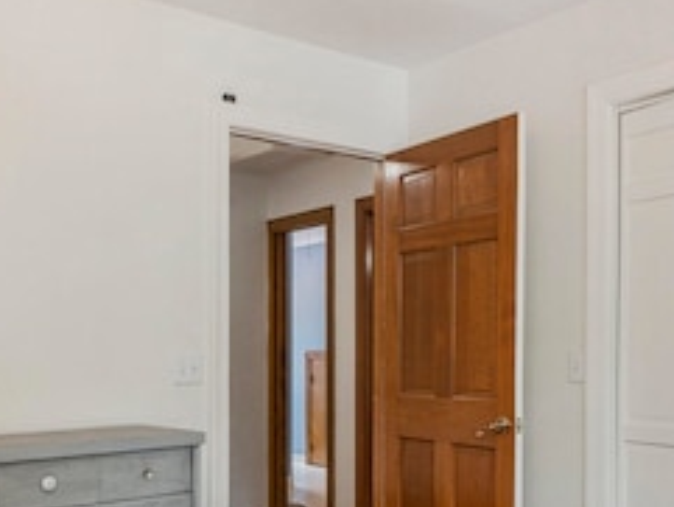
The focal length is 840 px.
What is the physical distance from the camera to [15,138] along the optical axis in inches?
114

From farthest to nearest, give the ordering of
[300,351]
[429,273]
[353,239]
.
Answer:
[300,351] > [353,239] > [429,273]

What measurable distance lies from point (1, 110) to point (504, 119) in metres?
1.77

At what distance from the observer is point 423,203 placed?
359cm

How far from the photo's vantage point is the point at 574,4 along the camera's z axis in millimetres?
3263

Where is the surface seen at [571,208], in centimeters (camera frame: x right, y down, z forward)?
(90, -16, 321)

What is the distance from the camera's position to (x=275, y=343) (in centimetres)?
580

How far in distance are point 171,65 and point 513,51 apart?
4.43 ft

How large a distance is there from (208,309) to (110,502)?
3.02 feet

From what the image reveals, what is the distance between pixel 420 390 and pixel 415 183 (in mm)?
884

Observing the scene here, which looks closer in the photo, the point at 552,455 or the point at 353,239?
the point at 552,455

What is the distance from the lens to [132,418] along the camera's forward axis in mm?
3013

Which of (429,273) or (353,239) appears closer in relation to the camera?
(429,273)

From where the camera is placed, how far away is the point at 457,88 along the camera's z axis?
375 centimetres

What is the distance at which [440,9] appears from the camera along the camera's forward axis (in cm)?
330

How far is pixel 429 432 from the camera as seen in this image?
3.42 m

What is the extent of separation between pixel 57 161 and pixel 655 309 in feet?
7.02

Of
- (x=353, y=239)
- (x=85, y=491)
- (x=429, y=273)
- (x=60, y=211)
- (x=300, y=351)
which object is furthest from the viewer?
(x=300, y=351)

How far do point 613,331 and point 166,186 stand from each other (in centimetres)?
173

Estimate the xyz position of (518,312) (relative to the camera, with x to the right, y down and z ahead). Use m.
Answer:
(0.68, 0.23, 3.09)

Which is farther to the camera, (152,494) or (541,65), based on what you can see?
(541,65)

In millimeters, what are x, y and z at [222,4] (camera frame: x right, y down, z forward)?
(-413, -888, 3264)

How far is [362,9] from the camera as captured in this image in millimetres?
3285
